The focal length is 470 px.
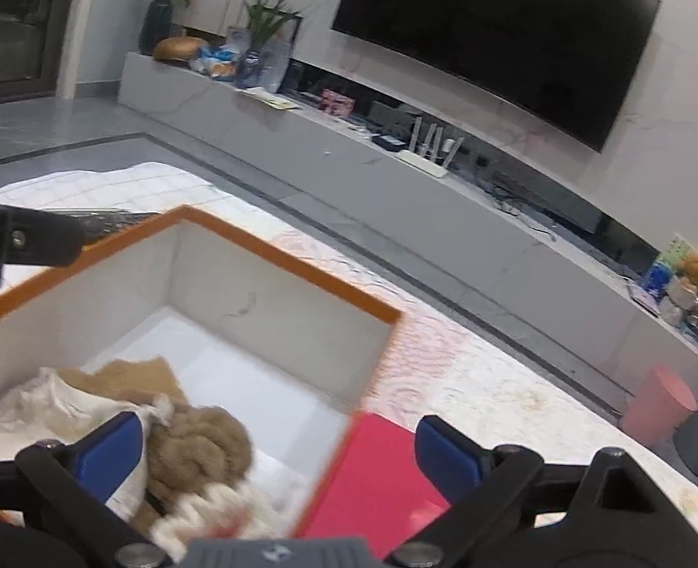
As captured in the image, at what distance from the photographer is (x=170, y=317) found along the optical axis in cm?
42.8

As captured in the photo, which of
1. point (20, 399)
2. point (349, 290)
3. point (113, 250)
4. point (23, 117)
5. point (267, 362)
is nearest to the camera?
point (20, 399)

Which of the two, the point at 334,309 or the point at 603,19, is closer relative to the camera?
the point at 334,309

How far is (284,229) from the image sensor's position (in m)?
0.677

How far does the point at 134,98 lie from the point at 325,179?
3.861ft

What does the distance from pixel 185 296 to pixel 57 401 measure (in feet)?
0.659

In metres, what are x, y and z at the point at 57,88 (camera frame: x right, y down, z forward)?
(-1.527, -1.096, 2.054)

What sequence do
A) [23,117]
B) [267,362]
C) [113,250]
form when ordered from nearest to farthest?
[113,250], [267,362], [23,117]

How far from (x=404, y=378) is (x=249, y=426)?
18.9cm

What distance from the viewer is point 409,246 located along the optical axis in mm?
1832

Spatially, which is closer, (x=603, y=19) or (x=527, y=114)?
(x=603, y=19)

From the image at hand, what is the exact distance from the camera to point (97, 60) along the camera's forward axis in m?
2.124

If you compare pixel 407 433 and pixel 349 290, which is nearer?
pixel 407 433

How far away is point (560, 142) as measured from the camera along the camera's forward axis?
5.526 ft

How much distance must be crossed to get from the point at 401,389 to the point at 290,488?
18.1cm

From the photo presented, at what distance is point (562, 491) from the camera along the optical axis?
79 mm

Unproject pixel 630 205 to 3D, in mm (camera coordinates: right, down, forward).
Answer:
(1136, -319, 1637)

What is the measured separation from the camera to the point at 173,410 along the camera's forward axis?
0.279 m

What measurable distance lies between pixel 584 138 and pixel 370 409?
1562 mm

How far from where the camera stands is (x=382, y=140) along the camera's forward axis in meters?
1.838

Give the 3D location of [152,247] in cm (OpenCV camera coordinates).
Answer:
(-16.3, -3.1, 37.2)

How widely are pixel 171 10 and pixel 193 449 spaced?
2.497m

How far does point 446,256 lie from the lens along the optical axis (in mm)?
1782
